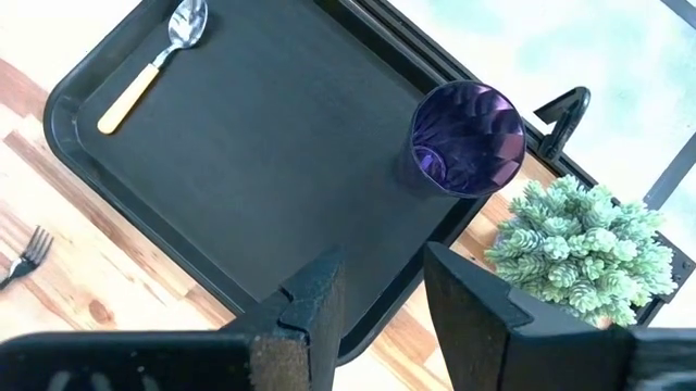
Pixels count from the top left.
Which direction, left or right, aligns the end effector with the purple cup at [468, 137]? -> right
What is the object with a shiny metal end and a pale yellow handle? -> It is a spoon.
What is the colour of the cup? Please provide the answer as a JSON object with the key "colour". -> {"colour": "purple"}
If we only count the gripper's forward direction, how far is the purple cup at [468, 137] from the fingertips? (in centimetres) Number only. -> 24.1
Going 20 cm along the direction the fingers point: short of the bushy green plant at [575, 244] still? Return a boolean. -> false
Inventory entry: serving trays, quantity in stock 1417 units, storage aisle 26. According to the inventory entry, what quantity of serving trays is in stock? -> The quantity of serving trays in stock is 1417 units.
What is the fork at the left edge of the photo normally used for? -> A fork is normally used for picking up food and bringing it to the mouth.
